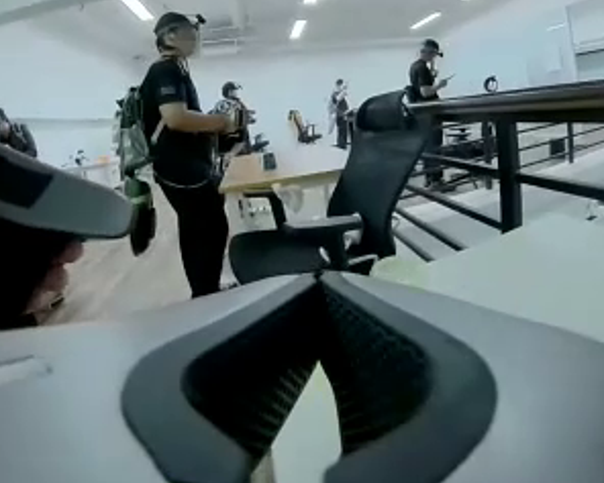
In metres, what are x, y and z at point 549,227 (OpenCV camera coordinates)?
(0.458, 0.006, 0.491)

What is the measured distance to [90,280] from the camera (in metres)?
2.376

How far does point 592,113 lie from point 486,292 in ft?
1.508

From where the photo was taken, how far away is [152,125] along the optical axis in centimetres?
138.8

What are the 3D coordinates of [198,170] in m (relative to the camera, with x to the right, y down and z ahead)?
(-0.534, -0.343, 1.529)

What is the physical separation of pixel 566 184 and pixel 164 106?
1.539 m

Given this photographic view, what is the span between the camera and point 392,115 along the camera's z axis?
43.69 inches

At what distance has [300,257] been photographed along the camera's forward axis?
1100mm

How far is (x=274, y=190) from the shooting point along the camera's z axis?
1374 mm

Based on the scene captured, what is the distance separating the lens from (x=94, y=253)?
288.0 cm

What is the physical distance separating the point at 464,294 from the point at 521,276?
95 millimetres

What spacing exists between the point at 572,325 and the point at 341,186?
1179mm

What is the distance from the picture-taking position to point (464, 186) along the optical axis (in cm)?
311.1

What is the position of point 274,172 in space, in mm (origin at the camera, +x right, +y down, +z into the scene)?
(-146, -350, 1568)

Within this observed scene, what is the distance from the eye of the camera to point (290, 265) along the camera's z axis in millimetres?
1056

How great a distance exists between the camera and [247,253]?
4.019 feet
